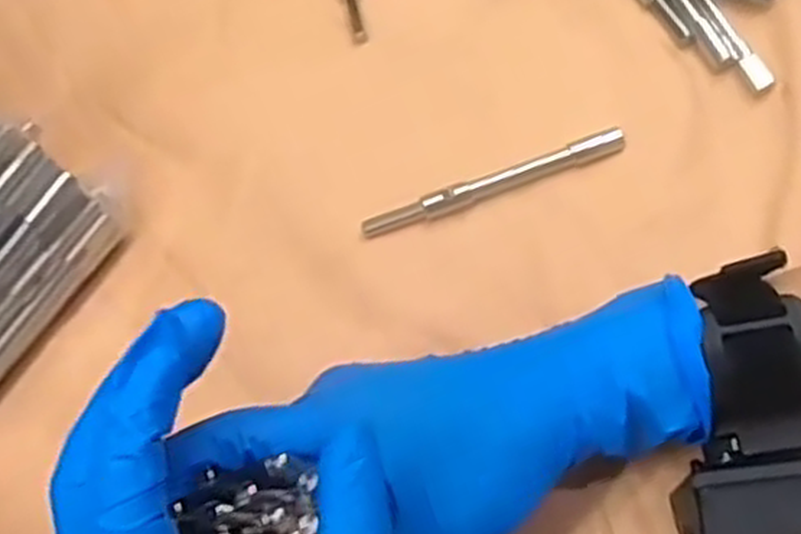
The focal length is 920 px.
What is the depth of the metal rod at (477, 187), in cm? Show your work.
Edges: (362, 233), (625, 135)
Real size ≈ 11.4 cm
Apparent size = √((625 − 362)² + (233 − 135)²) = 281 px
Distance = focal length × real size / apparent size = 920 × 11.4 / 281 = 37.3 cm
